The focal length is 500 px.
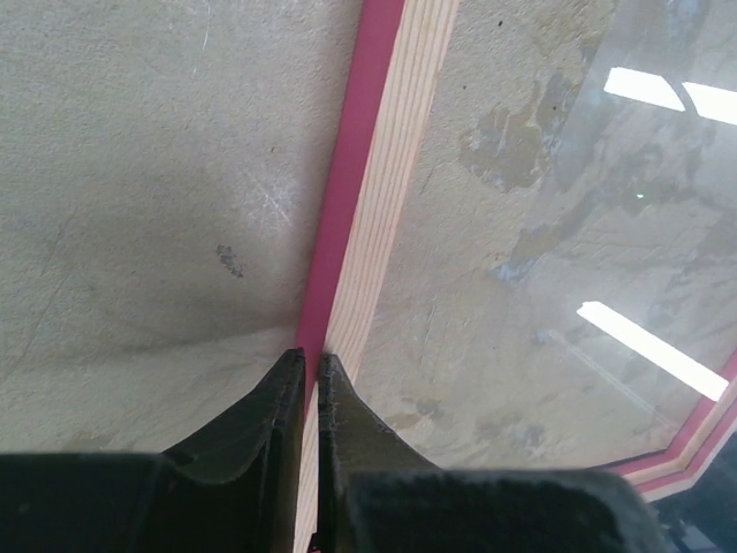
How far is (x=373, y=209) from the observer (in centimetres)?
13.2

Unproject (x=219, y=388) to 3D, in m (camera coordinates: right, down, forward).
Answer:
(-0.049, 0.037, 0.160)

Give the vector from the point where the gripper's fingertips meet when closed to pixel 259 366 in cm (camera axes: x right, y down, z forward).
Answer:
(-1.9, 0.5, 1.6)

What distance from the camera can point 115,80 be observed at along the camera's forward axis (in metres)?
0.10

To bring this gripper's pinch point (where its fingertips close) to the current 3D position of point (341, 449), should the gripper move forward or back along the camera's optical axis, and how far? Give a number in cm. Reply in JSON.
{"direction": "back", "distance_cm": 7.0}

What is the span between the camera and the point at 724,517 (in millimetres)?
409

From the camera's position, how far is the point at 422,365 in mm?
200

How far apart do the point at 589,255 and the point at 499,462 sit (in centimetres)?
12.5

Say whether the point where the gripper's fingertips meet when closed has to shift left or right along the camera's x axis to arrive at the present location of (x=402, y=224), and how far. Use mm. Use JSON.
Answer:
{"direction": "right", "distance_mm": 28}

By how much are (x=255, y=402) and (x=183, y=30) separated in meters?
0.08

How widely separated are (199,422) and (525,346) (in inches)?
5.61

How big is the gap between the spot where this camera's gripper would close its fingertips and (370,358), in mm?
41

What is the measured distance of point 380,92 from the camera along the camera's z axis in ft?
0.40

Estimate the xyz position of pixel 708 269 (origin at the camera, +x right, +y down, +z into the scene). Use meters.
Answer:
(0.175, -0.004, 0.264)

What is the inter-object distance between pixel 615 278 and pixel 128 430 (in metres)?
0.21

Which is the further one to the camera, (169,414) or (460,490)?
(169,414)

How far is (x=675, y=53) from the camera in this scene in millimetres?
177

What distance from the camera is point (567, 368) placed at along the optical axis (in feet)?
0.82

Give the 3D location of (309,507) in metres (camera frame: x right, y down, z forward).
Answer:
(-0.021, 0.081, 0.171)

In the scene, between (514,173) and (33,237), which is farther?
(514,173)

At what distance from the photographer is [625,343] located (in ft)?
0.87

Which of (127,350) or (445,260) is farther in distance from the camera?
(445,260)

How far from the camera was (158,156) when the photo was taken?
0.12 meters

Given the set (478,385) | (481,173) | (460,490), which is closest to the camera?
(460,490)

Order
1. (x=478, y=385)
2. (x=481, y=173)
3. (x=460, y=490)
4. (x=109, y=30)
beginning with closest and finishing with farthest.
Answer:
(x=460, y=490) < (x=109, y=30) < (x=481, y=173) < (x=478, y=385)

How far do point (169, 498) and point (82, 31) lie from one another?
0.334 ft

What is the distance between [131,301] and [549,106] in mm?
142
